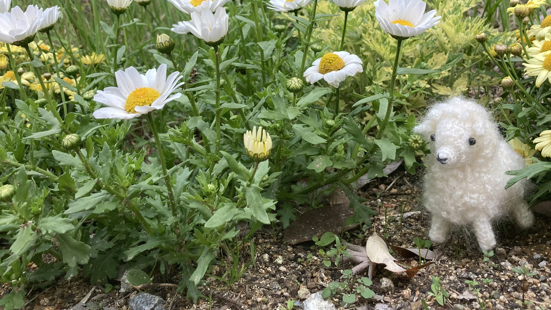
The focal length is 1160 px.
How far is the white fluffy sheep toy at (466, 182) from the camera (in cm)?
53.6
